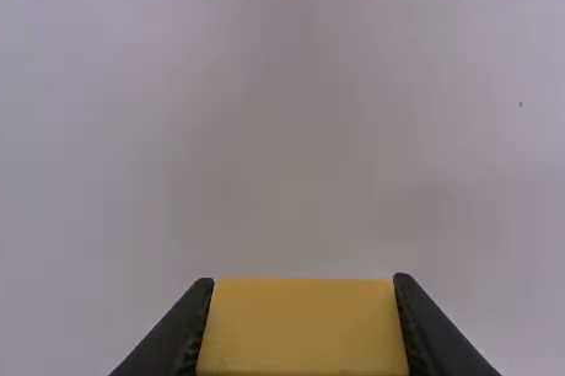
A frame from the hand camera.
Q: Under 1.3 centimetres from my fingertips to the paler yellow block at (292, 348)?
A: No.
